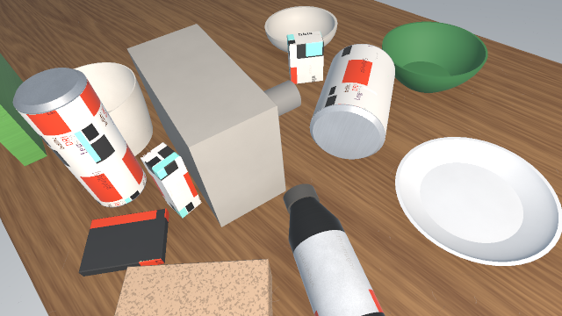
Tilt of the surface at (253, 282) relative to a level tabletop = 0°
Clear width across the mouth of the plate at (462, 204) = 13 centimetres
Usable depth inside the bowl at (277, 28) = 3 centimetres
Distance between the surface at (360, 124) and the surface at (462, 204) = 12 centimetres
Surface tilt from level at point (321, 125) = 90°
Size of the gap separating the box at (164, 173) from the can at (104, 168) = 3 centimetres
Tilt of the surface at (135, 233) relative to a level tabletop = 0°
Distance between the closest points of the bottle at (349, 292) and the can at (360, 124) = 6 centimetres
